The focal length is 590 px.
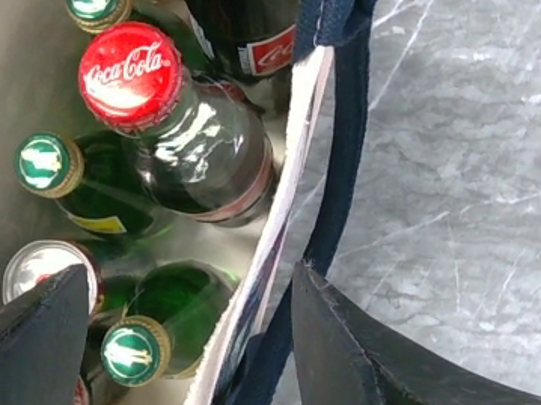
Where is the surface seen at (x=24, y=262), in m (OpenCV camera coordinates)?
(-0.128, 0.031, 0.297)

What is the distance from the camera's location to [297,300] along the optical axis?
138 millimetres

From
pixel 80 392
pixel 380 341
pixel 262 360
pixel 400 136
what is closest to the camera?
pixel 380 341

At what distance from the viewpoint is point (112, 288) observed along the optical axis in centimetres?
33.2

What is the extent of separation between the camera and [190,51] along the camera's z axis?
0.328 metres

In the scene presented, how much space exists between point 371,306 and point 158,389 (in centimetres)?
16.1

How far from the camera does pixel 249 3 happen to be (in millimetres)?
238

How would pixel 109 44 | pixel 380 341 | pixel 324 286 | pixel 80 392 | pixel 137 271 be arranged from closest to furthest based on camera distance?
pixel 380 341 < pixel 324 286 < pixel 109 44 < pixel 80 392 < pixel 137 271

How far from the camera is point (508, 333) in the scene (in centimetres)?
41.8

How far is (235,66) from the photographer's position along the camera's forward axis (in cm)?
29.7

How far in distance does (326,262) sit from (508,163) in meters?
0.185

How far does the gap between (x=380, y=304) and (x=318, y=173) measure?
10.1cm

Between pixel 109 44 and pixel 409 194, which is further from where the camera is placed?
pixel 409 194

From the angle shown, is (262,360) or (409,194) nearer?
(262,360)

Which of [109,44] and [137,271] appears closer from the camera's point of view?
[109,44]

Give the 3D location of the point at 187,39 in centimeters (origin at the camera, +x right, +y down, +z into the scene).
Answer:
(-4.7, -9.1, 33.0)

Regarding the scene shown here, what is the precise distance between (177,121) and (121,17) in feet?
0.343

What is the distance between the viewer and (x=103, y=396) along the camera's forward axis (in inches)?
14.15

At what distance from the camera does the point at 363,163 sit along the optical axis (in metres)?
0.430

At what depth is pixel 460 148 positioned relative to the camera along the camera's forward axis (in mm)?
428

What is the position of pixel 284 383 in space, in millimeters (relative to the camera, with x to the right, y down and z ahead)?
(9, 128, 420)

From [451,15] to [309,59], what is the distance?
0.987ft

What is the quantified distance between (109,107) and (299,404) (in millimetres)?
324
